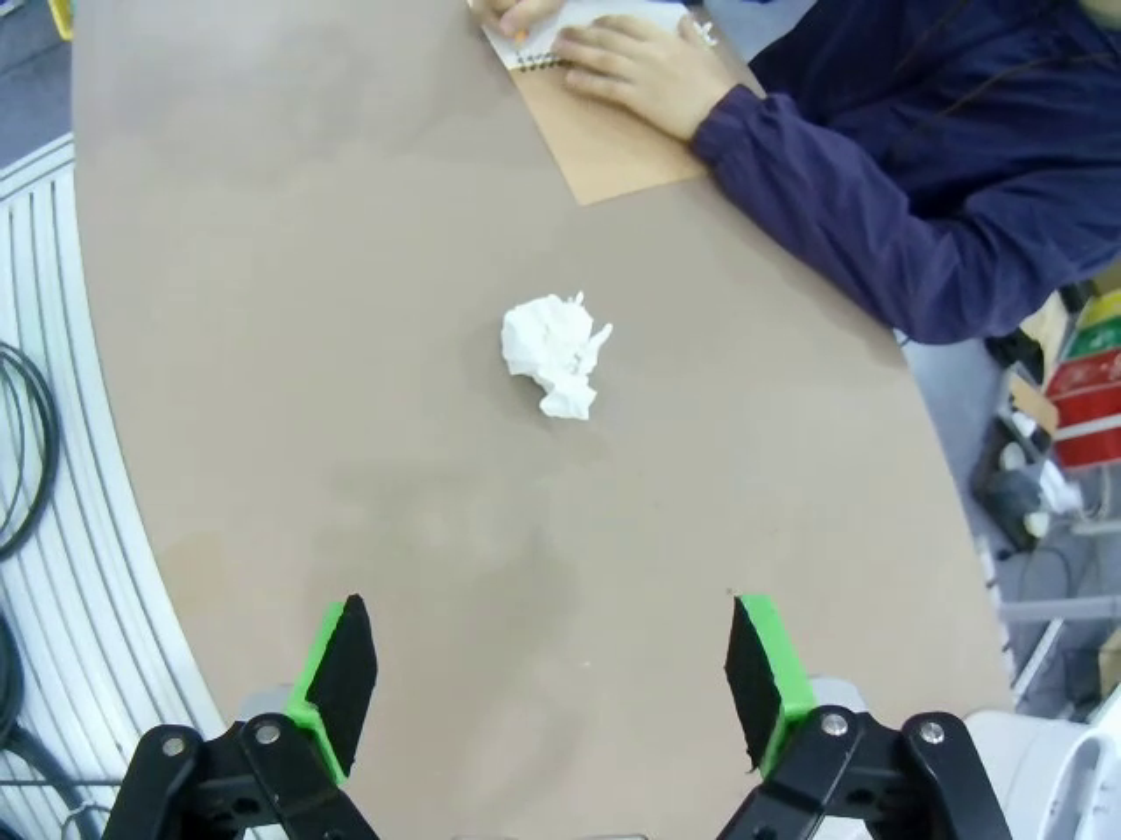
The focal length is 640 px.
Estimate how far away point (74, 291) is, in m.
0.475
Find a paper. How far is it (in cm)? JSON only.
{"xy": [550, 345], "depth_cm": 39.4}
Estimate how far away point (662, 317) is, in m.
0.451
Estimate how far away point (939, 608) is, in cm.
47.2
